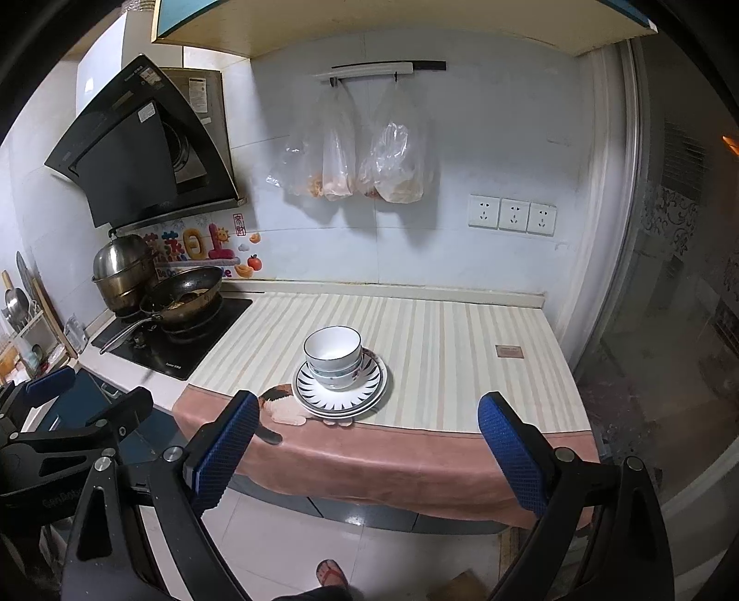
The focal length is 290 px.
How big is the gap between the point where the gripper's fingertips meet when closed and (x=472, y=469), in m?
0.452

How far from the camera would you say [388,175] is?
60.8 cm

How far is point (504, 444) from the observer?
8.9 centimetres

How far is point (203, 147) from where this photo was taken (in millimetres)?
598

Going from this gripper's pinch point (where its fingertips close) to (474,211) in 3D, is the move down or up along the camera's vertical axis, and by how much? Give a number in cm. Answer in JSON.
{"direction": "up", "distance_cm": 33.0}

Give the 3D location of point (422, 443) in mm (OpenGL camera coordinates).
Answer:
(100, -250, -514)

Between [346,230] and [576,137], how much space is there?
765 millimetres

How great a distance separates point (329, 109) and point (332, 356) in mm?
619

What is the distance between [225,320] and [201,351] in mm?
163

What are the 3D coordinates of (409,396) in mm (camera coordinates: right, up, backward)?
(85, -180, -614)

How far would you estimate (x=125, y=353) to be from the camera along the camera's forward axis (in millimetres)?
731

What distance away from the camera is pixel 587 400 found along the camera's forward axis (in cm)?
71.6

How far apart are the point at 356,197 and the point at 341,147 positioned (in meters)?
0.177

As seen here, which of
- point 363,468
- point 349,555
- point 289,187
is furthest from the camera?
point 349,555

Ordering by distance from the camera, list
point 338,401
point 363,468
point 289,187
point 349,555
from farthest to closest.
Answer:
point 349,555 → point 289,187 → point 338,401 → point 363,468

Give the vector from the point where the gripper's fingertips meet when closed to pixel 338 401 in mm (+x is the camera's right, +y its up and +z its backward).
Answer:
(-70, -143, -451)

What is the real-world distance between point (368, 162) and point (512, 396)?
25.99 inches

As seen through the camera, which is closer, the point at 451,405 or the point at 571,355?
the point at 451,405

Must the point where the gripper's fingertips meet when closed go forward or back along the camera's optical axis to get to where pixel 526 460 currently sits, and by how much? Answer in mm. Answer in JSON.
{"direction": "back", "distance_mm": 56}

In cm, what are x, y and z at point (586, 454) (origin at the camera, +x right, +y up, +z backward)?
(45.3, -29.3, -42.6)

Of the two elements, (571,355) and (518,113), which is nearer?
(518,113)

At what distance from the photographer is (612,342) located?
622mm

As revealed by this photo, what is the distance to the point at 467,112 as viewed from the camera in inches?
22.89

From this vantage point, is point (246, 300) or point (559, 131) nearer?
point (559, 131)

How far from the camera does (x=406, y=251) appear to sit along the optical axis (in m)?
0.856

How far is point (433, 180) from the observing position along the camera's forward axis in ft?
2.353

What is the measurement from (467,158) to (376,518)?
116.8 centimetres
